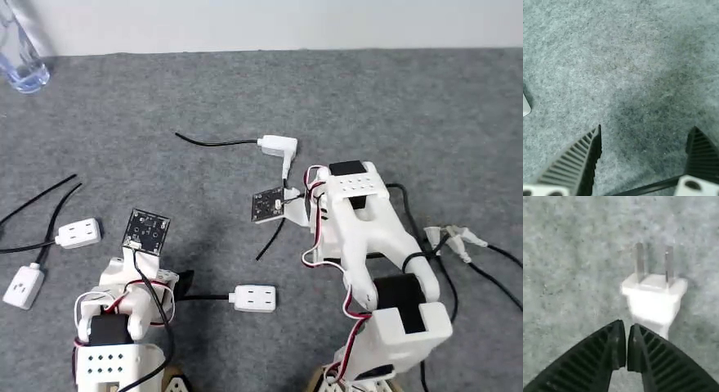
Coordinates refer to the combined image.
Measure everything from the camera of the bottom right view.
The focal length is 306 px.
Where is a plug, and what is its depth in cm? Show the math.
Position in the image: (655, 298)
Edge pixels: (626, 278), (681, 297)
Size in pixels = sqrt((681 - 626)**2 + (297 - 278)**2) = 58 px
Actual size ~ 2.5 cm
Depth = focal length * actual size / size in pixels = 306 * 2.5 / 58 = 13.2 cm
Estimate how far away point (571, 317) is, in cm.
14.8
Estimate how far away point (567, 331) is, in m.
0.152
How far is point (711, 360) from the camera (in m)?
0.145
